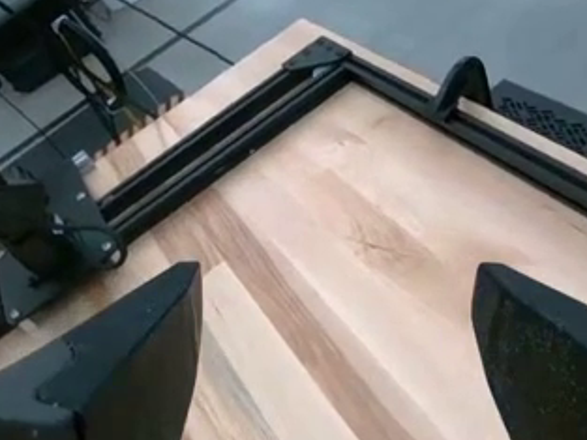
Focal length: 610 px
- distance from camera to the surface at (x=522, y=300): 9.0 cm
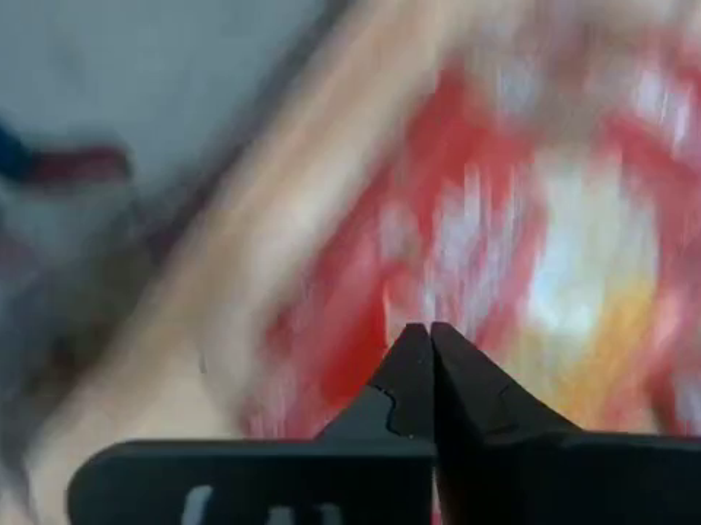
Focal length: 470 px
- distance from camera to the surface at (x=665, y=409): 17.8 cm
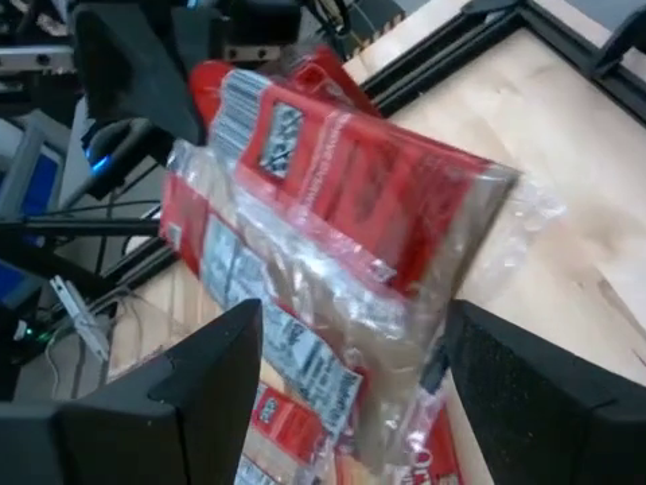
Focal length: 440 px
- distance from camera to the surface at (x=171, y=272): 68.0 cm
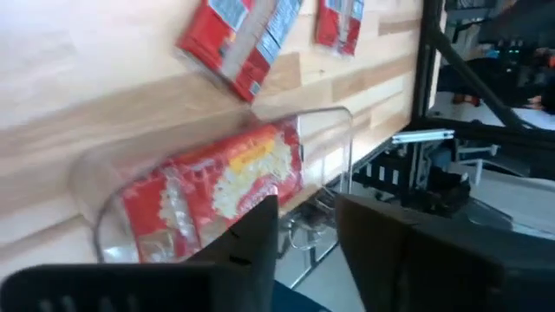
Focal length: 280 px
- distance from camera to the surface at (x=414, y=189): 88.5 cm
